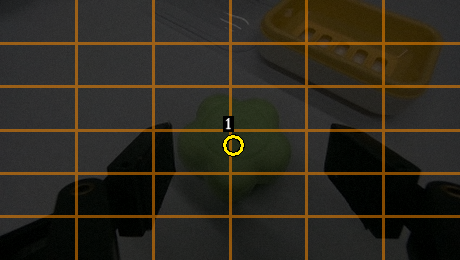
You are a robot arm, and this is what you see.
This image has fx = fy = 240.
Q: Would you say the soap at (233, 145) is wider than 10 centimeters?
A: No.
